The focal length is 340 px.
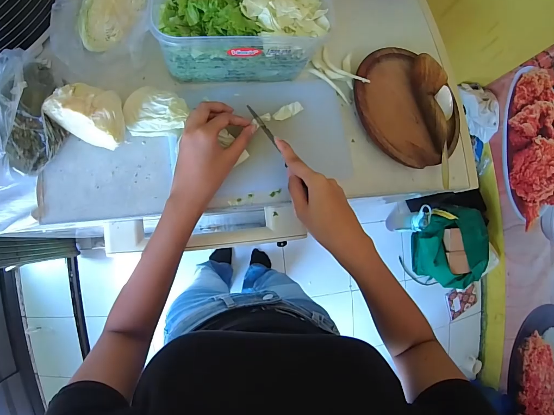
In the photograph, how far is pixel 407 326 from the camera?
1.215 feet

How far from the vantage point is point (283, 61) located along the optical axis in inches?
15.22

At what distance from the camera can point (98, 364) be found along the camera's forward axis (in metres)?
0.282

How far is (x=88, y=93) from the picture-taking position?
33.4 centimetres

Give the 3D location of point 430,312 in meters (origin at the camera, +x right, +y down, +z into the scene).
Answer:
(0.790, 0.518, 1.504)

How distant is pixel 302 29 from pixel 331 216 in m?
0.220

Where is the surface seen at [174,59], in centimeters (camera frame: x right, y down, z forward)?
(-12.0, -17.9, 36.2)

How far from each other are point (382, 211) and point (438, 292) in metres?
0.510

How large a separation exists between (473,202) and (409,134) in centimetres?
126.6

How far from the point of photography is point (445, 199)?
1429 millimetres

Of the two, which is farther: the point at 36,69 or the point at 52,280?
the point at 52,280

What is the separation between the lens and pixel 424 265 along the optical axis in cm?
140.2

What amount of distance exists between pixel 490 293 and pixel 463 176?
136.1cm

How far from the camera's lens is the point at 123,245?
41.0 cm

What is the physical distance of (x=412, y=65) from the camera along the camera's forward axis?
1.533 feet

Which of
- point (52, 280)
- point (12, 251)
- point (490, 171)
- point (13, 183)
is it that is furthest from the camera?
point (490, 171)

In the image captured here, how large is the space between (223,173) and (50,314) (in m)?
1.258

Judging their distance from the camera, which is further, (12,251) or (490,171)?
(490,171)

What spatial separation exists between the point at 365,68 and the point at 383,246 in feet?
3.856

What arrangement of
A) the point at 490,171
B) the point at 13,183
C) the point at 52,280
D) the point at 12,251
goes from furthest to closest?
the point at 490,171 > the point at 52,280 > the point at 12,251 > the point at 13,183

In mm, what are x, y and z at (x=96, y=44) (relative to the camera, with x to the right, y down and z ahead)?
(-239, -226, 368)

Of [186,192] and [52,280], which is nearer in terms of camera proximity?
[186,192]

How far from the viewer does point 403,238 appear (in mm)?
1476
